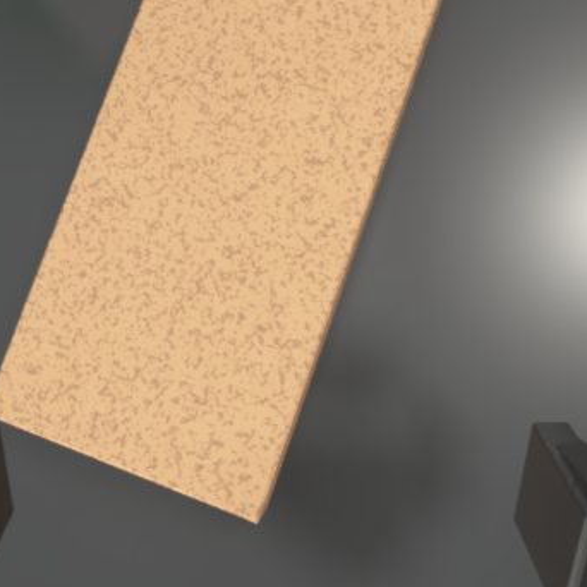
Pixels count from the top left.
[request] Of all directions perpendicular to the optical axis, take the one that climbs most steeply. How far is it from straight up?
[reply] Around 82°.
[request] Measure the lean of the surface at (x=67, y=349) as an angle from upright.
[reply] Around 90°.
